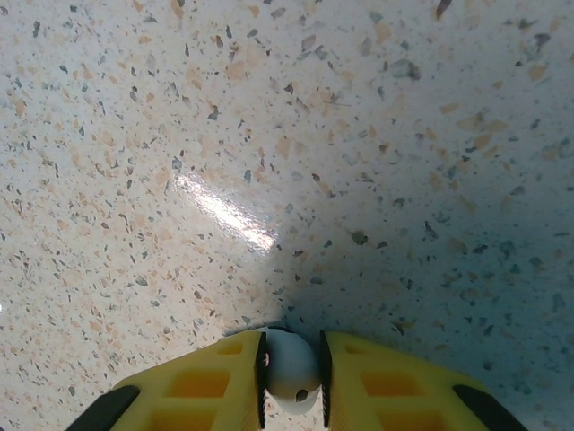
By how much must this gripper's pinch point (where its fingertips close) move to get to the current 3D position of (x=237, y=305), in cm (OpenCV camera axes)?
(-1.6, -1.0, 0.6)

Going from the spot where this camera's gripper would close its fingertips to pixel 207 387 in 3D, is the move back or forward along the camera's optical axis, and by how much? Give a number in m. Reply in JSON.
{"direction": "back", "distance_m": 0.022}

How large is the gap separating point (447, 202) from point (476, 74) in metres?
0.03

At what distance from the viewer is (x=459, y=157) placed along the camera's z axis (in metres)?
0.07

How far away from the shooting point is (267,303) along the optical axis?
0.314ft

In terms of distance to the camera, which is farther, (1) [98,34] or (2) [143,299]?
(2) [143,299]

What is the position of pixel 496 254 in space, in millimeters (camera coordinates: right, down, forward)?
(43, 7, 73)

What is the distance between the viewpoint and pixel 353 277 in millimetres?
85

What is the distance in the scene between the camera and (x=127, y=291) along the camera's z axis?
0.371 ft

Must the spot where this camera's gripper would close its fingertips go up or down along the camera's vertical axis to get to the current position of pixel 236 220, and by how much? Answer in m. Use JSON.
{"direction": "up", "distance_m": 0.034}

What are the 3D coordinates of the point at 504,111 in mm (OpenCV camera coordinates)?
(40, -20, 65)

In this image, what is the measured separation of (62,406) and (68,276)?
0.07 metres

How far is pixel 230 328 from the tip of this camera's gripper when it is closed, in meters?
0.02

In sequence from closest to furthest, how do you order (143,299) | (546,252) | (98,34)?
1. (546,252)
2. (98,34)
3. (143,299)

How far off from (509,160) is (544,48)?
2.0cm

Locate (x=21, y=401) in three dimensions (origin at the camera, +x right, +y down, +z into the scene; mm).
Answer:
(-121, 83, 158)

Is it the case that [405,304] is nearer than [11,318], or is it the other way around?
[405,304]

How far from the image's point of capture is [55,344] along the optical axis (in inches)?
5.35

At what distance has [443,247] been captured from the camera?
0.249ft

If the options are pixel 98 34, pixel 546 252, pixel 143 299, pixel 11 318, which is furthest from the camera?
pixel 11 318

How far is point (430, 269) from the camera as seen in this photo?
0.256 feet

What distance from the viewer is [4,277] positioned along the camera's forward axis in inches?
5.30

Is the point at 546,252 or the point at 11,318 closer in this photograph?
the point at 546,252

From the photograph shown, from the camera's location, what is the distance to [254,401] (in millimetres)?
67

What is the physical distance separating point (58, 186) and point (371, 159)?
0.10 m
